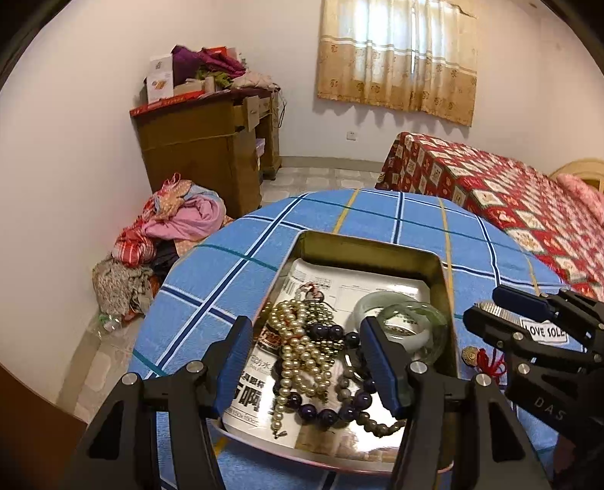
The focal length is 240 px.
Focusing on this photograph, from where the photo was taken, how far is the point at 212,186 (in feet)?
3.688

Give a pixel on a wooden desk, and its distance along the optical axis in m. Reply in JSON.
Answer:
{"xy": [204, 150], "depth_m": 0.997}

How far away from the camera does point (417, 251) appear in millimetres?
213

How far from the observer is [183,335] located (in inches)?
6.83

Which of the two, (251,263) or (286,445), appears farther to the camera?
(251,263)

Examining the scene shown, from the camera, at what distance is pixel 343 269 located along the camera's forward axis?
0.818 feet

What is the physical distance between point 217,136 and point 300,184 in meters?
0.992

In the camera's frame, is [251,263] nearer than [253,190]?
Yes

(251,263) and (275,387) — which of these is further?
(251,263)

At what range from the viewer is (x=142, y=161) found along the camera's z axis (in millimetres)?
1006

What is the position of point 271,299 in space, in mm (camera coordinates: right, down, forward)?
(-25, 43, 181)

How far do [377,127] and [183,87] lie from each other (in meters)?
1.636

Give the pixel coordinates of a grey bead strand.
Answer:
(373, 422)

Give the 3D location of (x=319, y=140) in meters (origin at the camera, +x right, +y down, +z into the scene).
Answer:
(0.162, -0.973, 2.023)

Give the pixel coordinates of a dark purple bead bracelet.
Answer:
(325,415)

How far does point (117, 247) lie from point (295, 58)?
6.238 feet

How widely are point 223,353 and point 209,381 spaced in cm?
1.5

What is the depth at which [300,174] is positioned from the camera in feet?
6.680

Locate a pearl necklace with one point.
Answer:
(303,352)

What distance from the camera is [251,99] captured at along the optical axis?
3.100ft

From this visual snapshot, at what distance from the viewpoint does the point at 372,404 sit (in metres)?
0.137

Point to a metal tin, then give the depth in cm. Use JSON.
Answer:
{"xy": [437, 281], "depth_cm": 19.8}
